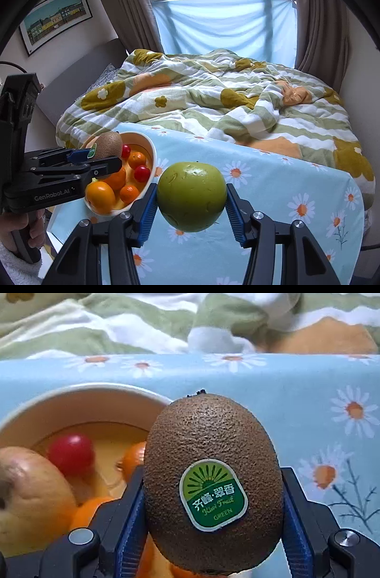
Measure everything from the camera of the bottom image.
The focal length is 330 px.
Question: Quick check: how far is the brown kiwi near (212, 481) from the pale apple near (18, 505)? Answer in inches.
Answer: 4.8 inches

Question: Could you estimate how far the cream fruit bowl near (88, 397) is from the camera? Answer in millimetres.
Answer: 230 millimetres

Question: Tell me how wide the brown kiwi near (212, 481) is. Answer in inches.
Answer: 1.8 inches

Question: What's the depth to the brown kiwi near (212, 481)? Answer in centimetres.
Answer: 9.6 centimetres

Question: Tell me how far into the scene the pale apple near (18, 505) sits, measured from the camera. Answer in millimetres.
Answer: 148 millimetres

